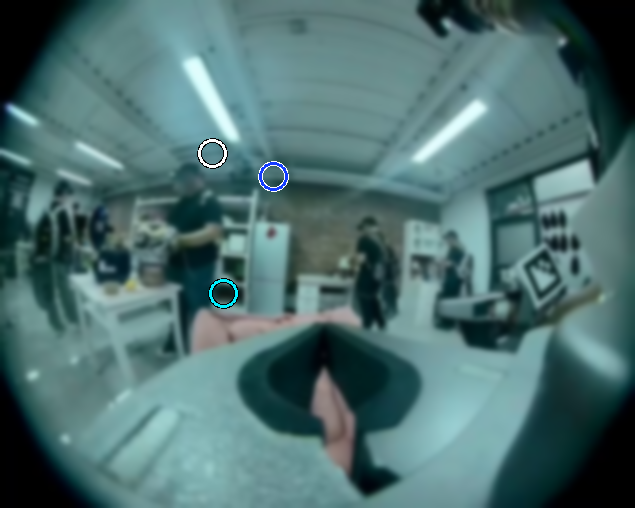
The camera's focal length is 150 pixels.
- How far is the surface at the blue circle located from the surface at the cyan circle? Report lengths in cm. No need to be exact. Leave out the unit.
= 225
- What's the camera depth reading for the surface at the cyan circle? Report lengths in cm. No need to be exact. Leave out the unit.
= 227
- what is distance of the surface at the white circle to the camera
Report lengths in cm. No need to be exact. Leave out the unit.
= 200
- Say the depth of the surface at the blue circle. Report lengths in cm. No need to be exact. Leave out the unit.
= 251
